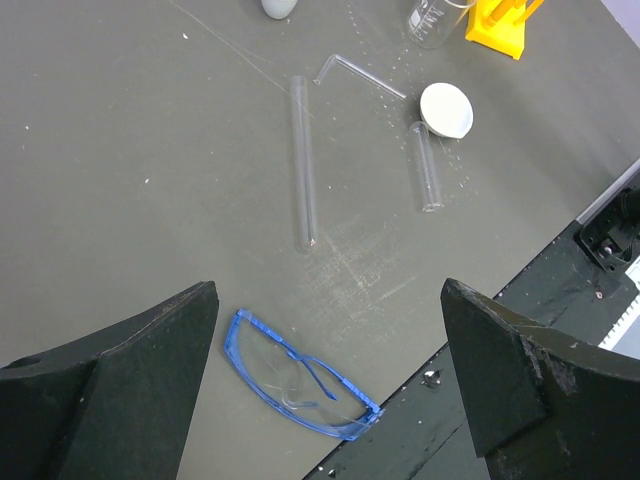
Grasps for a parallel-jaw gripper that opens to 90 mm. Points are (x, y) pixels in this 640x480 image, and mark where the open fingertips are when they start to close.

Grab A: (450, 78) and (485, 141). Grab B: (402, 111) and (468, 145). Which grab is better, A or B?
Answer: B

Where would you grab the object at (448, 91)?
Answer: [[412, 91], [466, 144]]

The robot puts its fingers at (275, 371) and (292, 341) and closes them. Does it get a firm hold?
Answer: No

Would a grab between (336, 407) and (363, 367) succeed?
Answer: Yes

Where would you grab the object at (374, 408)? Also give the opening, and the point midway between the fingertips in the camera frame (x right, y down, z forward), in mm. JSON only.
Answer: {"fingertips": [[343, 402], [355, 371]], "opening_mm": 28, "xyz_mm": [21, 129, 344]}

